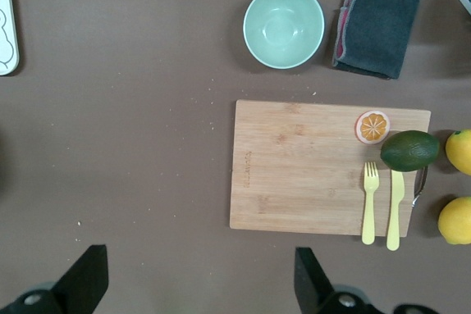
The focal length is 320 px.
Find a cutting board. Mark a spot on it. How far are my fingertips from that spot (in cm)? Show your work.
Where the fingertips would meet: at (204, 254), depth ≈ 16.4 cm
Cutting board: at (321, 166), depth ≈ 55.6 cm
Ahead = object depth − fingertip depth = 55.6 − 16.4 = 39.2 cm
Right of the fingertips ≈ 17.9 cm
Down from the fingertips ≈ -1.1 cm
Straight-line distance = √(ahead² + right² + down²) = √(39.2² + 17.9² + (-1.1)²) = 43.1 cm
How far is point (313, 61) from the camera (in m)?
0.529
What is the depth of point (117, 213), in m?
0.604
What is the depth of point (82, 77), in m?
0.549
